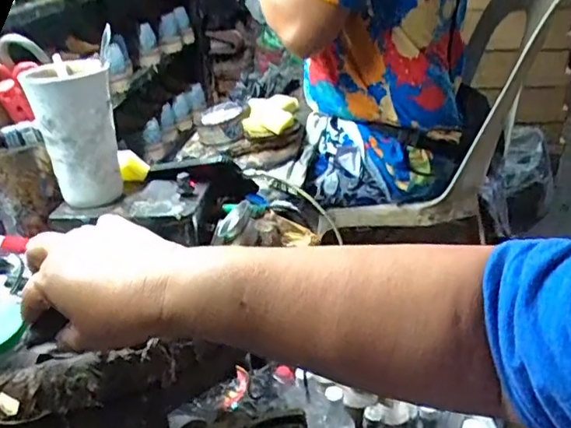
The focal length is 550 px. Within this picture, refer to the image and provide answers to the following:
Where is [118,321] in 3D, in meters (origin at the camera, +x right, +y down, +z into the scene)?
(-0.099, 0.064, 0.330)

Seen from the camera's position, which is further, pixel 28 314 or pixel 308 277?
pixel 28 314

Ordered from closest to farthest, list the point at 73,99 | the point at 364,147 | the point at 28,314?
the point at 28,314, the point at 73,99, the point at 364,147

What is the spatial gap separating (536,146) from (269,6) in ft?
3.893

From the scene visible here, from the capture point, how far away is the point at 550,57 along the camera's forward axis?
1856 mm

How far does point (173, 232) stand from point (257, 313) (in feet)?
0.848

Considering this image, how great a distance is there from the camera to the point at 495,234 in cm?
105.7

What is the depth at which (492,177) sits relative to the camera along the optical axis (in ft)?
3.299

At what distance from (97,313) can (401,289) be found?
17.9 centimetres

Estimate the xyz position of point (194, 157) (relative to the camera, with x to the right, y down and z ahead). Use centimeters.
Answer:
(-16.0, -9.9, 97.7)

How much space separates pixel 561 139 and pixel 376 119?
1.241 metres

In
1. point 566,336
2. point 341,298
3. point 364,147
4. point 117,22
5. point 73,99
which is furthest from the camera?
point 117,22

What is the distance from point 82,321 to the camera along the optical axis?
1.110 feet

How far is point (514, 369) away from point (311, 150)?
68.5 cm

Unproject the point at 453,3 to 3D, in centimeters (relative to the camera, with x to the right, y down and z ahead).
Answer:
(26.2, -32.7, 86.2)

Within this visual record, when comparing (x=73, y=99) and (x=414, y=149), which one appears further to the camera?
(x=414, y=149)

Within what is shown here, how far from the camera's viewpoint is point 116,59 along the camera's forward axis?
1.245 meters

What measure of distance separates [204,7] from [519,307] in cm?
149.5

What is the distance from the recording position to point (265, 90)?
112.6 centimetres

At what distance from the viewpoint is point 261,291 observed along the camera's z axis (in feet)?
1.030

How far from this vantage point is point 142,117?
54.68 inches

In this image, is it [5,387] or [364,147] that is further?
[364,147]

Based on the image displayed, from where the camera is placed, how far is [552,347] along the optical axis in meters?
0.247
